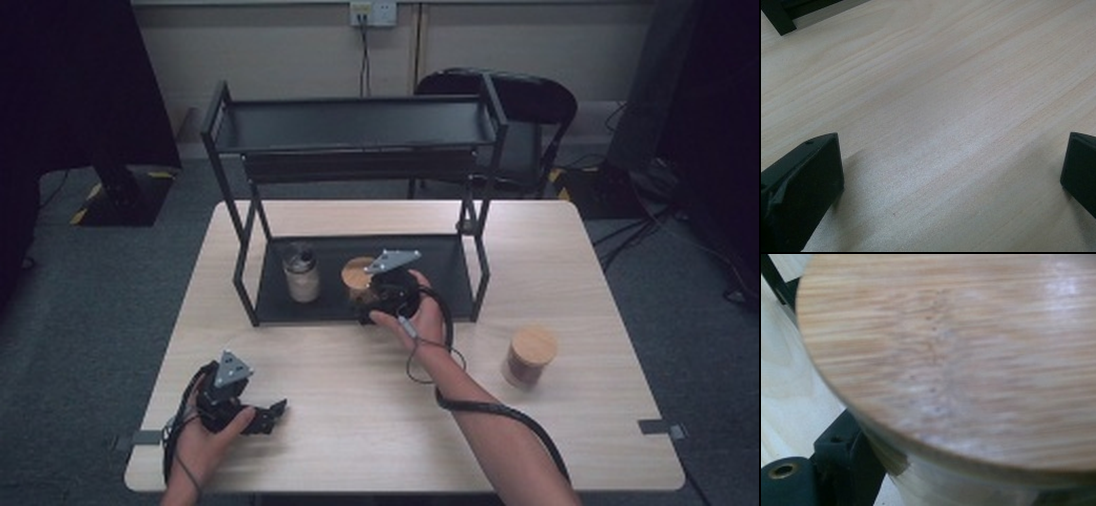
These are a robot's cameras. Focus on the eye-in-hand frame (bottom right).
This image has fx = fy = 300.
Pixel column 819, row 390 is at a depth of 185 millimetres.
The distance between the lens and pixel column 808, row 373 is 193 millimetres.
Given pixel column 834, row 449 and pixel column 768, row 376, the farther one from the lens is pixel column 768, row 376.
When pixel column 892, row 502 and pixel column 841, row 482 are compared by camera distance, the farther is pixel column 892, row 502.
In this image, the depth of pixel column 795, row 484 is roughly 62 millimetres.
